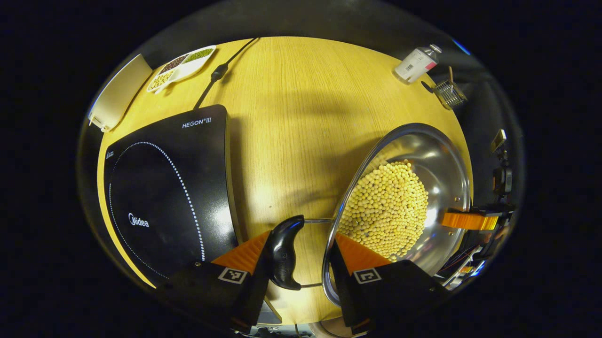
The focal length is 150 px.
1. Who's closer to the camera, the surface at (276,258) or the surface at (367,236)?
the surface at (276,258)
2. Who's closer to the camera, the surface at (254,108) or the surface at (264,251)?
the surface at (264,251)
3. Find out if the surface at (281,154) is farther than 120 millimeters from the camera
yes
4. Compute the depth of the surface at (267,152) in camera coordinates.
165 millimeters
